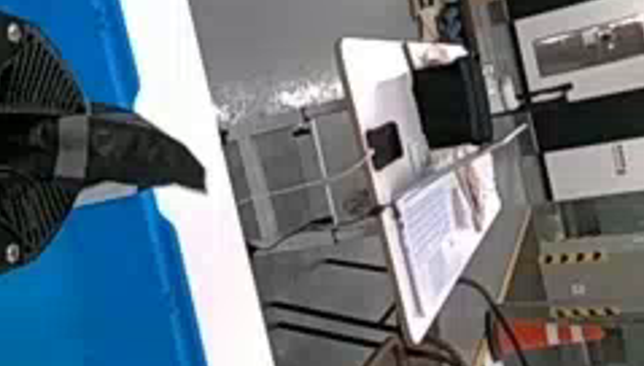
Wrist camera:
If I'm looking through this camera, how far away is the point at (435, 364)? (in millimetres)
Approximately 2103 millimetres.
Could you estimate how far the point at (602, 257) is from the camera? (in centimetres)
Approximately 727 centimetres.
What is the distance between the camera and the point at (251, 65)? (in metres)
About 2.18 metres from the camera.
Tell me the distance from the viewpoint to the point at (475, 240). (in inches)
67 inches.
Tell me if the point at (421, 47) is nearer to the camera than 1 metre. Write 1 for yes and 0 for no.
0
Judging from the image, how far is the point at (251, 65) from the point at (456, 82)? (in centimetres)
Just about 102 centimetres.
